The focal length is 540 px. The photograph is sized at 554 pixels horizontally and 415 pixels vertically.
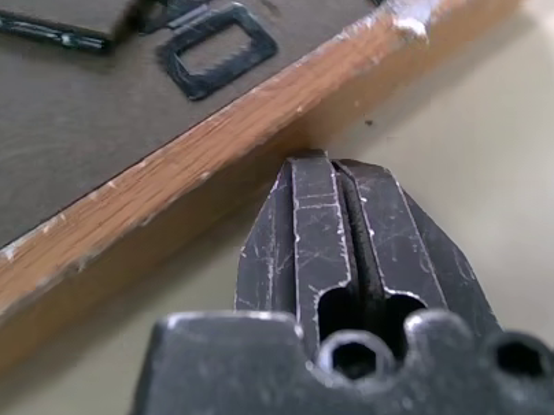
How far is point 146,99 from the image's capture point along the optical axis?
0.10 m

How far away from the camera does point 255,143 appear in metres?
0.09

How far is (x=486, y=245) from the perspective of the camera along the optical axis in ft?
0.35

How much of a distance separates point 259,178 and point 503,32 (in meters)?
0.07

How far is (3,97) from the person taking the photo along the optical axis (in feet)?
0.34

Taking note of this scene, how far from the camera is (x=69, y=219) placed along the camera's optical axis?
0.295ft

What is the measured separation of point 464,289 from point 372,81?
5.1 centimetres

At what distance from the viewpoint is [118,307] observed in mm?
104

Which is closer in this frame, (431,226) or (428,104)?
(431,226)

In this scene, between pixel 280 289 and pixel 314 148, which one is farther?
pixel 314 148

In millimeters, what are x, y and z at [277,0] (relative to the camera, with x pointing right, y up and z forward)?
(0, 42, 108)

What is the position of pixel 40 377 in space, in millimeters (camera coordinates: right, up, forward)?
(-42, -30, 101)

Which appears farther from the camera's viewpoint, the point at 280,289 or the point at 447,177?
the point at 447,177

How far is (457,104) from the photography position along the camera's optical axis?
0.390 ft

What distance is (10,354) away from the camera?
0.10 metres

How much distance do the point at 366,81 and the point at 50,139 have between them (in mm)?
59

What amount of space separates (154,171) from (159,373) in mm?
48

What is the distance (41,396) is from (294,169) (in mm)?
60

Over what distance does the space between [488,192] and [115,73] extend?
0.08 meters

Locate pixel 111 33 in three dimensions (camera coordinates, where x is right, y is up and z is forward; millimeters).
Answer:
(-32, 34, 104)

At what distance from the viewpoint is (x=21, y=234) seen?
0.295ft
